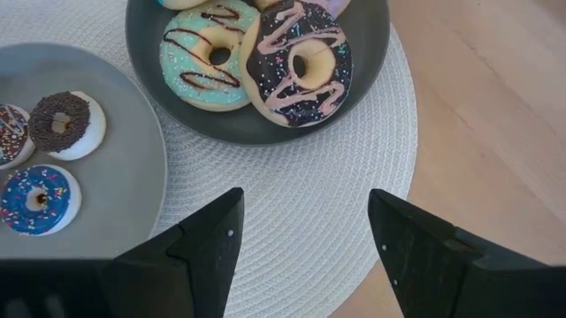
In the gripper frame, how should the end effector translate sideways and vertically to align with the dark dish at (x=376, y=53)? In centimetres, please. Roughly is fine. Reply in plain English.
In gripper coordinates, pointing the fingers straight at the dark dish at (x=376, y=53) calls for a shift of 6 cm to the right and 6 cm up.
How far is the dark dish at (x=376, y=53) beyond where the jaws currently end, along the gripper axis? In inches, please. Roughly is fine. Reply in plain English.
The gripper's remaining advance to be level with the dark dish at (x=376, y=53) is 5 in.
